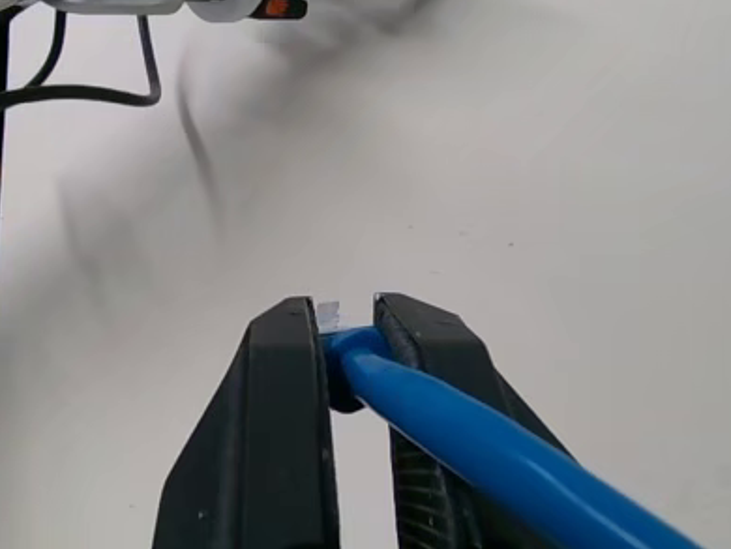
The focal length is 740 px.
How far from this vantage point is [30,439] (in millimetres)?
249

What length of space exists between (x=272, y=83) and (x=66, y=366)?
0.552 ft

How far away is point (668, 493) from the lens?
6.73 inches

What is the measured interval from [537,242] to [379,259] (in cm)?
5.1

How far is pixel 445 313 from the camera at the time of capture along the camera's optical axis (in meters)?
0.088

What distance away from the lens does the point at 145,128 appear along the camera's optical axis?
1.223ft

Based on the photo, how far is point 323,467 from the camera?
6.3 cm

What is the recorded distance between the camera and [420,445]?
0.068 metres

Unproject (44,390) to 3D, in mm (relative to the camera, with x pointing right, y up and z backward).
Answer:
(-120, -44, -264)

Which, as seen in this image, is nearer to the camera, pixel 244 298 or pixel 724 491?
pixel 724 491

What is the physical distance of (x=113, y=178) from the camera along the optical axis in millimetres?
352

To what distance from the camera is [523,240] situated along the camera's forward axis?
0.774ft

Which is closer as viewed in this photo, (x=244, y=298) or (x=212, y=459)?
(x=212, y=459)

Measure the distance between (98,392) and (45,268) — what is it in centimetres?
9.4

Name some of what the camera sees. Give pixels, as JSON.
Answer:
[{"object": "blue cable", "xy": [507, 459]}]

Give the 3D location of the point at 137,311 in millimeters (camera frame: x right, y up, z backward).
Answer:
(-88, -15, -279)

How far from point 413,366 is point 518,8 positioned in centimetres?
28.4

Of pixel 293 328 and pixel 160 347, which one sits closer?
pixel 293 328
